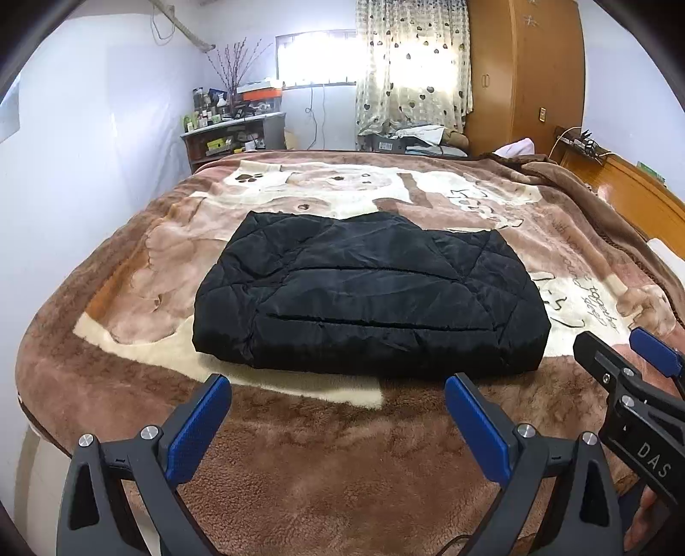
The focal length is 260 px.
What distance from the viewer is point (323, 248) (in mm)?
374

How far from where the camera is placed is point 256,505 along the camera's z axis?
197 millimetres

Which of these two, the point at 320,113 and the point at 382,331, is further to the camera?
the point at 320,113

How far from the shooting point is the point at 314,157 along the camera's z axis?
3.802ft

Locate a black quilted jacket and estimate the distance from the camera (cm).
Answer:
(368, 295), 31.5 cm

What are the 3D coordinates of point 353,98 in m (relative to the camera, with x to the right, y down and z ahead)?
(0.114, -1.584, 1.628)

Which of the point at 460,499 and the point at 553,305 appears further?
the point at 553,305

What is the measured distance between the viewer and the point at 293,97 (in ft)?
5.458

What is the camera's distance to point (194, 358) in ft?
1.173

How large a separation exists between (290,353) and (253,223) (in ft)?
0.781

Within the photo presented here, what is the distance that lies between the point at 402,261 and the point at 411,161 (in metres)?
1.042

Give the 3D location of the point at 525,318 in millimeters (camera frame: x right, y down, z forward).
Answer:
(259, 26, 300)

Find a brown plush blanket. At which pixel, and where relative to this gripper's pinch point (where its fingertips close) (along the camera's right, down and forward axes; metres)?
(326, 462), offset (-0.014, 0.141, 0.116)

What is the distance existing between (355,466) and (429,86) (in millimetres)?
2315

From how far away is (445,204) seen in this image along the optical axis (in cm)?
75.1

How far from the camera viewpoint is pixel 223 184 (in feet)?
2.838

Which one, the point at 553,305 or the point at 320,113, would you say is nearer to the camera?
the point at 553,305

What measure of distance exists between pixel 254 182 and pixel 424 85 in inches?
65.49

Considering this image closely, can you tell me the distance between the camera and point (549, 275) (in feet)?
1.634

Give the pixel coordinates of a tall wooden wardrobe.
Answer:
(527, 73)
